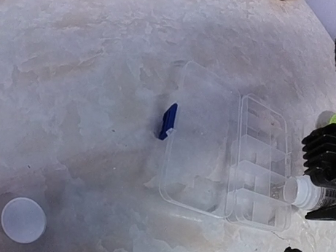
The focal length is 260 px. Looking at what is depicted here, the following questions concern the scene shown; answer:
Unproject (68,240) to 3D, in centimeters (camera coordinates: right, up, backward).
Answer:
(-6.5, -7.4, -14.7)

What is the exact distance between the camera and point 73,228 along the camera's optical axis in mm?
152

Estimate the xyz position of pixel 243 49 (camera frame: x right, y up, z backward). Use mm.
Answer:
(95, 98, -309)

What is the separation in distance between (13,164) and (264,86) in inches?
10.80

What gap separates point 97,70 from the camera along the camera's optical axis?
20.8 cm

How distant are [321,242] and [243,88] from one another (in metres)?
0.20

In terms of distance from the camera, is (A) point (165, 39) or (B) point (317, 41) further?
(B) point (317, 41)

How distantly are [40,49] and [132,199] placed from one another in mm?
145

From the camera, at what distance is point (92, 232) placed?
0.512 feet

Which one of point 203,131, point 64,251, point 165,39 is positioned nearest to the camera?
point 64,251

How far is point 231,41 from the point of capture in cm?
30.6

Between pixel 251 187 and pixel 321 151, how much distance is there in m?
0.11

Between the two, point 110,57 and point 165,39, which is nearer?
point 110,57

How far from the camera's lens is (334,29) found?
1.863 ft

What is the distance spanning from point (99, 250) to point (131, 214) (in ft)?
0.11

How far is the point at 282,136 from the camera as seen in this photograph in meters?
0.28

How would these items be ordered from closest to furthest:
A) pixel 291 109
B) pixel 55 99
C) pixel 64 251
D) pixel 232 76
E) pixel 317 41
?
1. pixel 64 251
2. pixel 55 99
3. pixel 232 76
4. pixel 291 109
5. pixel 317 41

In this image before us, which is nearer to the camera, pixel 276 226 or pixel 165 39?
pixel 276 226

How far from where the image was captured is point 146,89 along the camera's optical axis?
22.1 cm

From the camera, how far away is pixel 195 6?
0.31m

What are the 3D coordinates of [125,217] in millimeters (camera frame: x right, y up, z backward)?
(-30, -63, -170)

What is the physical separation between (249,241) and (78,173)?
154 millimetres

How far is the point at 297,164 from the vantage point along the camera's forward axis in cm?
26.8
